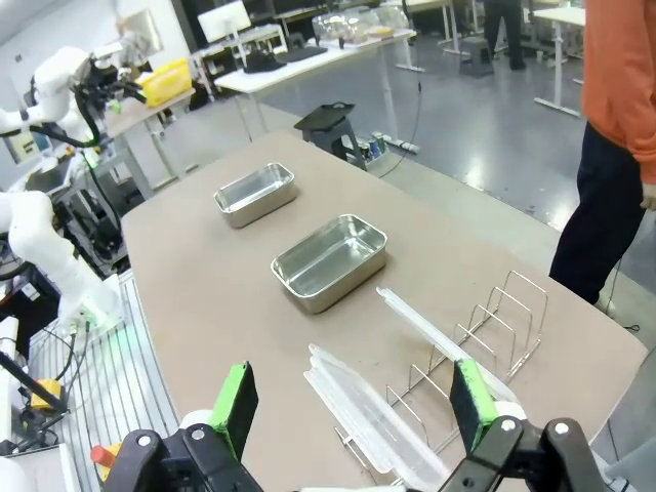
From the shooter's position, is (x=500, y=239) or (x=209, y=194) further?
(x=500, y=239)

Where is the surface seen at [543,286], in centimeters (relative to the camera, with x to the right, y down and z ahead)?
(32.3, 4.2, 47.6)

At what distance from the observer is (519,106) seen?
2467 millimetres

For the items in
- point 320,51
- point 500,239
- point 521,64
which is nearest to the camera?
point 500,239

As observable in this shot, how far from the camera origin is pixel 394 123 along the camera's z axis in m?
2.58

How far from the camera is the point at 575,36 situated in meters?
2.77

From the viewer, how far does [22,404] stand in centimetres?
72.8

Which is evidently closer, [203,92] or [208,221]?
[208,221]

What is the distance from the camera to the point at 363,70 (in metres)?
4.23

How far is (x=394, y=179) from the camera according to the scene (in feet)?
7.45

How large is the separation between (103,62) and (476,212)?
1.75 m

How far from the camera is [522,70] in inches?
117.57

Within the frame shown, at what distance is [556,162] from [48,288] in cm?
335.2

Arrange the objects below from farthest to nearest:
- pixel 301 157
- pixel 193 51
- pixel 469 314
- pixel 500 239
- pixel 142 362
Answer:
pixel 193 51
pixel 500 239
pixel 301 157
pixel 142 362
pixel 469 314

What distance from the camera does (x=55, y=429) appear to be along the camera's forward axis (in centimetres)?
67.0

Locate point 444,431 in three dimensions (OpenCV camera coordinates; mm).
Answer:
(145, 204, 392)

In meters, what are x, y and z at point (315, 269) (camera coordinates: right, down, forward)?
(-0.010, 0.020, 0.671)

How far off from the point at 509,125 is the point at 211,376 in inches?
101.15

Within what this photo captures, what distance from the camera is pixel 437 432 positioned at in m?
0.39

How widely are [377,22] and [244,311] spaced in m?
2.15

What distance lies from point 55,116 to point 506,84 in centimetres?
336.2

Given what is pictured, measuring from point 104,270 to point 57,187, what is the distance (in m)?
0.78

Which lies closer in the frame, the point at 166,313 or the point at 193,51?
the point at 166,313
